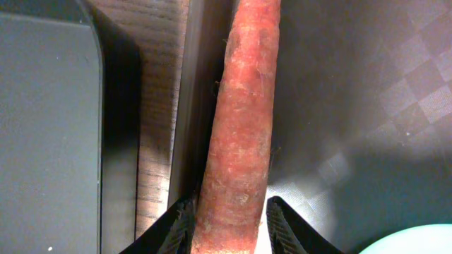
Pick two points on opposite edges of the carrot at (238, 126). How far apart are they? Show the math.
Actual size ≈ 2.2 cm
Opposite edges: (213, 122), (271, 132)
Apparent size = √((271 − 213)² + (132 − 122)²) = 59 px
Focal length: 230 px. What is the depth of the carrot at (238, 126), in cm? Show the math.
Distance = focal length × actual size / apparent size = 230 × 2.2 / 59 = 8.6 cm
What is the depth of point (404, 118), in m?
0.10
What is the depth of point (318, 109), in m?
0.10
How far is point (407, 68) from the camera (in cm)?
9.3
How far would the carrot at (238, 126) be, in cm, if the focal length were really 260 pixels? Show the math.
Distance = focal length × actual size / apparent size = 260 × 2.2 / 59 = 9.7 cm
